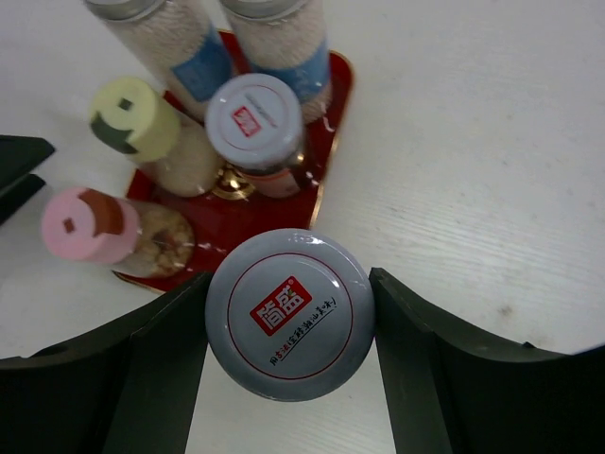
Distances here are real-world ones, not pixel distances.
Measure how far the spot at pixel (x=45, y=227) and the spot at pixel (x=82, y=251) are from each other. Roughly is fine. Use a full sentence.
The spot at pixel (x=45, y=227) and the spot at pixel (x=82, y=251) sit about 3 cm from each other.
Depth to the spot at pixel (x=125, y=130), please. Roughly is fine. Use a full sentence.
The range from the camera to the spot at pixel (x=125, y=130) is 23 cm.
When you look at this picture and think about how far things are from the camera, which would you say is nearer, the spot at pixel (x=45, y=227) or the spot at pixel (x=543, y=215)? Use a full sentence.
Of the spot at pixel (x=45, y=227) and the spot at pixel (x=543, y=215), the shallower in depth is the spot at pixel (x=45, y=227).
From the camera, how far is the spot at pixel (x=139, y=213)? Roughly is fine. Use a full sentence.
The estimated depth of the spot at pixel (x=139, y=213) from the camera is 26 cm.
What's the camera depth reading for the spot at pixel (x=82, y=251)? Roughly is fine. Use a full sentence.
As far as I can tell, the spot at pixel (x=82, y=251) is 22 cm from the camera.
